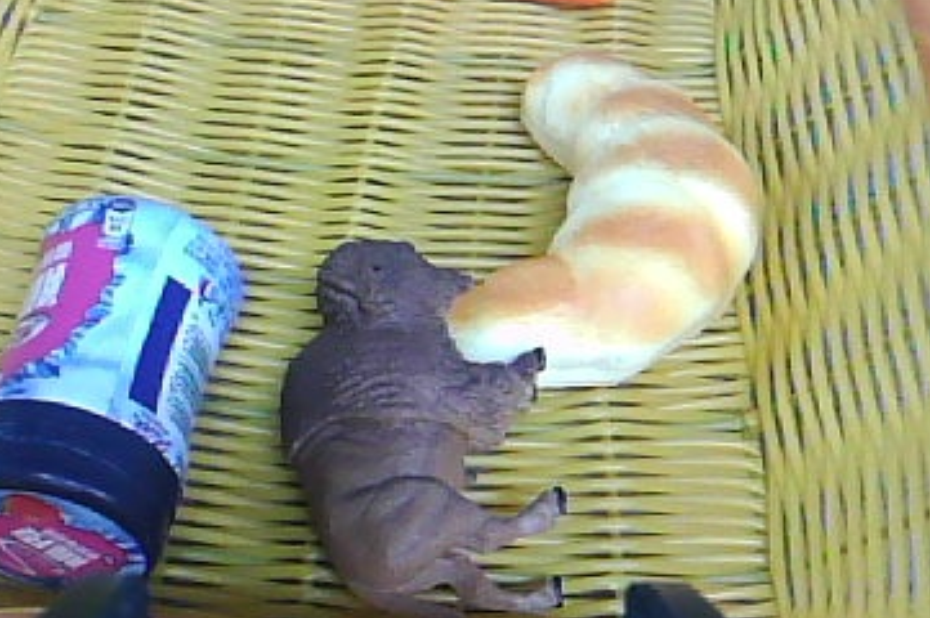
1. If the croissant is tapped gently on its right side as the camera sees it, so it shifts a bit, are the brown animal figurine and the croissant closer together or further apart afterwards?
Closer together
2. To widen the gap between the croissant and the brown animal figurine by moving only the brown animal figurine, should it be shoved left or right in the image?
Left
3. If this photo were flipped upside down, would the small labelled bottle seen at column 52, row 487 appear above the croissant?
Yes
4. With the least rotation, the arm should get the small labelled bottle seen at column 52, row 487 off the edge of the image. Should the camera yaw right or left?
Right
